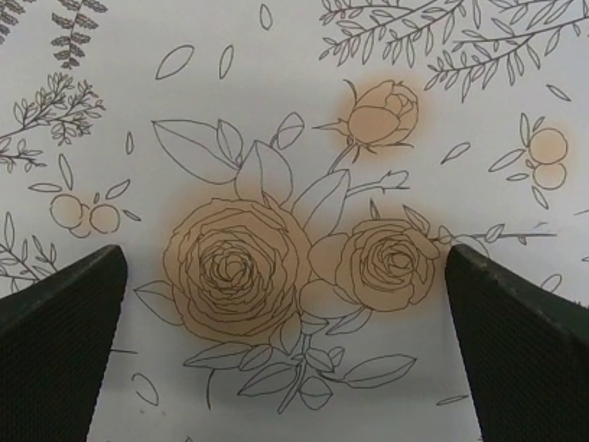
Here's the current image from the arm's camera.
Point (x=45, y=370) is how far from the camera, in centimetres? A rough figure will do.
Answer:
10 cm.
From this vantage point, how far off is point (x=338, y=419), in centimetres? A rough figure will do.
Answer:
16 cm.
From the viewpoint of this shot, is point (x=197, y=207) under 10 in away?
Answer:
Yes.
